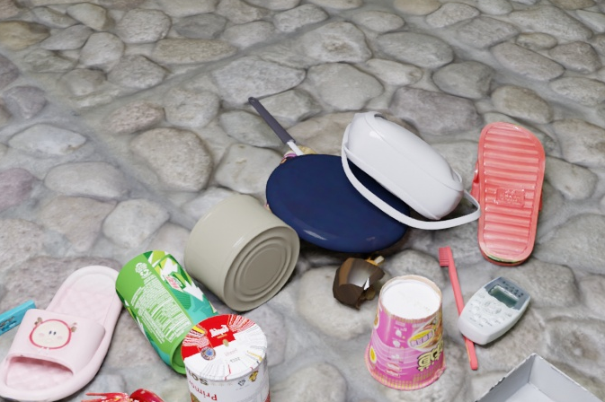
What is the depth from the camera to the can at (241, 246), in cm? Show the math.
Edge pixels: (200, 218), (281, 289)
Physical span parallel to the image plane ≈ 13.4 cm
Span in the image = √((281 - 200)² + (289 - 218)²) = 108 px
Focal length ≈ 820 px
Distance = focal length · physical span / span in the image = 820 · 13.4 / 108 = 101.7 cm
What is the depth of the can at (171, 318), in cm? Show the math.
Edge pixels: (117, 277), (185, 372)
Physical span parallel to the image plane ≈ 13.8 cm
Span in the image = √((185 - 117)² + (372 - 277)²) = 117 px
Distance = focal length · physical span / span in the image = 820 · 13.8 / 117 = 96.7 cm
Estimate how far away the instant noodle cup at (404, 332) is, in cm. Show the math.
Edge pixels: (404, 275), (404, 390)
Physical span parallel to the image plane ≈ 13.4 cm
Span in the image = 390 - 275 = 115 px
Distance = focal length · physical span / span in the image = 820 · 13.4 / 115 = 95.5 cm
